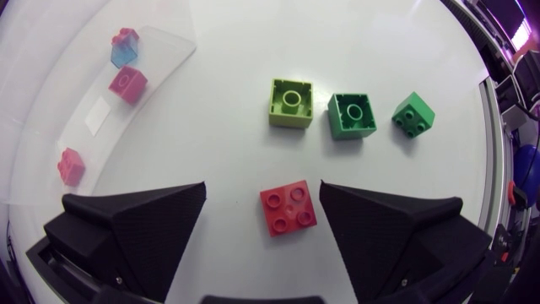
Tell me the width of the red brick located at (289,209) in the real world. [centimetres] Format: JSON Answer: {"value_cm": 3.1}
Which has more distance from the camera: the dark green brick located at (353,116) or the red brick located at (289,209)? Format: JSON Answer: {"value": "dark green brick"}
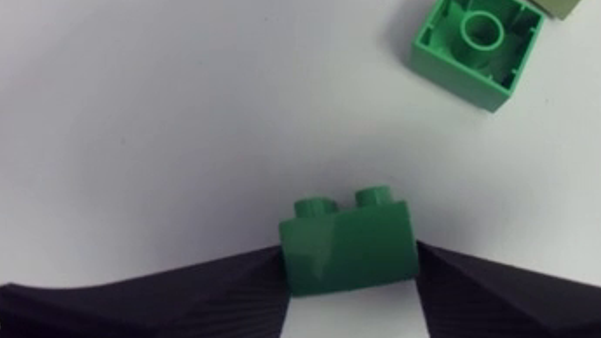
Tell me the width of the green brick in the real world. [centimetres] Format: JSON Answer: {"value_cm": 2.5}
